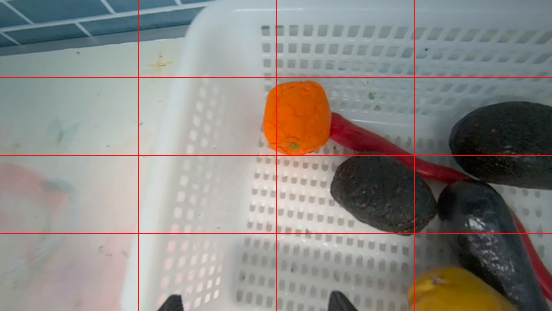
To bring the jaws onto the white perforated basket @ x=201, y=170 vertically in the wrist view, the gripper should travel 0.8 cm up.
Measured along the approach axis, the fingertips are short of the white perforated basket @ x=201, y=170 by 9.8 cm.
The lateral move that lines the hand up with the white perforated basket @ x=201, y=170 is 3.6 cm to the left.
